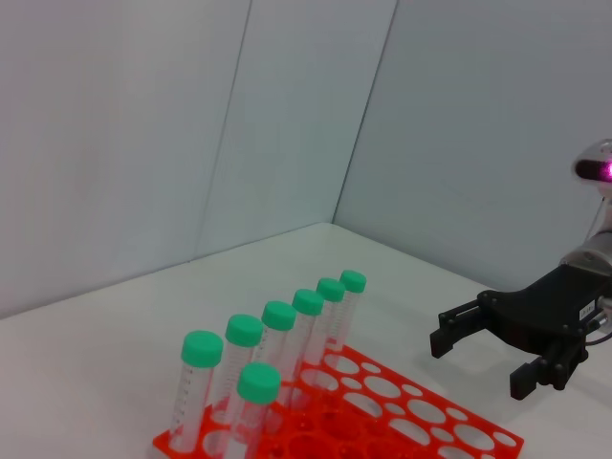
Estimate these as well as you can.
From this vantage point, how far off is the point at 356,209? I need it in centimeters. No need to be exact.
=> Somewhere near 102 cm.
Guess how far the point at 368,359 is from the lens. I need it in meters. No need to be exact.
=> Around 0.49 m.
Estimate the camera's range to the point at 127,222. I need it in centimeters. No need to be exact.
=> Looks like 57 cm.
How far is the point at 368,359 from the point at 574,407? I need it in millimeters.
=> That's roughly 263 mm.
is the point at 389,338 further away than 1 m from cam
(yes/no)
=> no
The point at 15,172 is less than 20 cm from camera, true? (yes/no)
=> no
